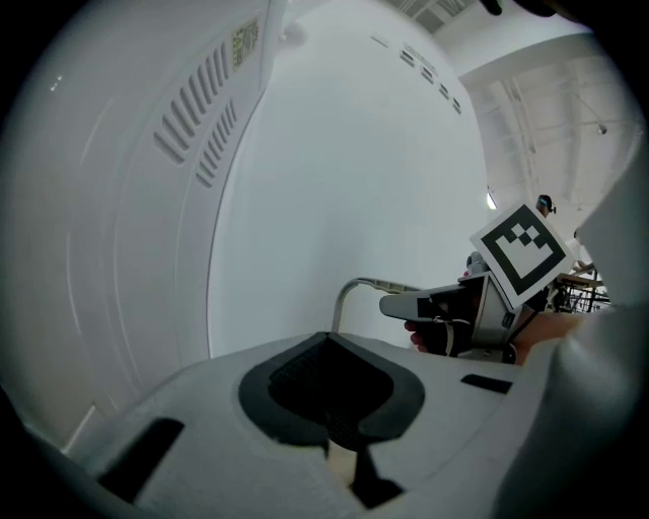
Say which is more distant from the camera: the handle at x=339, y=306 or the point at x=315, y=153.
the handle at x=339, y=306
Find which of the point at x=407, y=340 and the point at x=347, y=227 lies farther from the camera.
the point at x=407, y=340
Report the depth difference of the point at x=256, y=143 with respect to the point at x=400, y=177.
approximately -12.7 centimeters
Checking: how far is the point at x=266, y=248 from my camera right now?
approximately 27.2 centimeters
